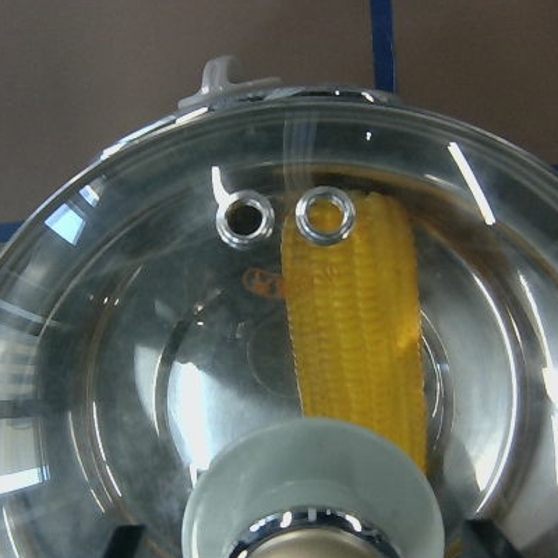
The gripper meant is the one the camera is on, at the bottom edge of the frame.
If the end effector should aim straight at the lid at (105, 349), what in-plane move is needed in millimeters? -> left 69 / up 35
Along the gripper's forward direction, how far do the fingertips have left to the lid at (105, 349) in millimeters? Digits only. -> 91
